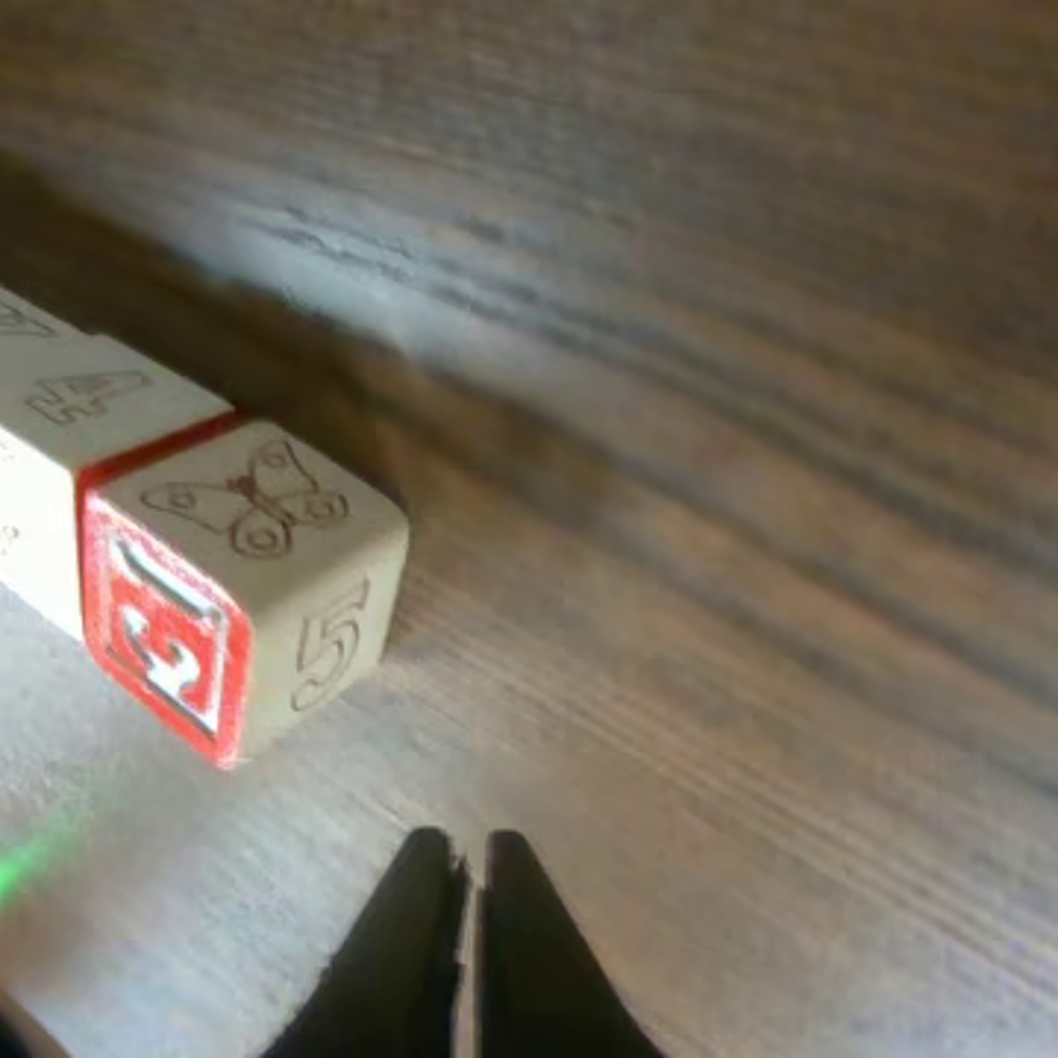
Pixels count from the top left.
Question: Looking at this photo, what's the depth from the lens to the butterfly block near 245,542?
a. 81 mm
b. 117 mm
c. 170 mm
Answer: b. 117 mm

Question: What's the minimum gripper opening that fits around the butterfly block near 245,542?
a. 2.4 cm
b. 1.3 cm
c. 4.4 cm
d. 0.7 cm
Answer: c. 4.4 cm

